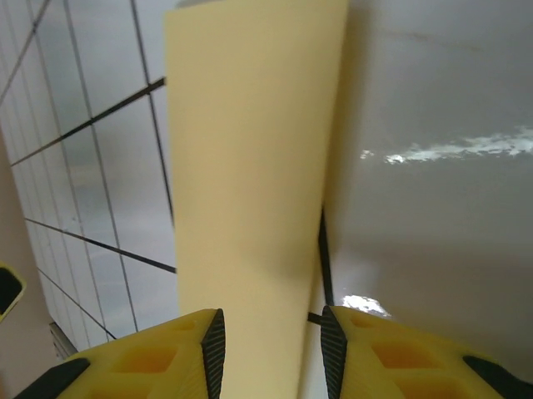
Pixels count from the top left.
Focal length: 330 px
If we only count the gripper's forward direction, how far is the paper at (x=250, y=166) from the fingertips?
4.9 cm.

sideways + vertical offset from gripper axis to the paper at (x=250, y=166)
0.8 cm left and 2.9 cm up.

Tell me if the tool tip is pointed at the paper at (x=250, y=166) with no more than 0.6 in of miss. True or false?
False.

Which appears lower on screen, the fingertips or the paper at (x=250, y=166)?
The fingertips.

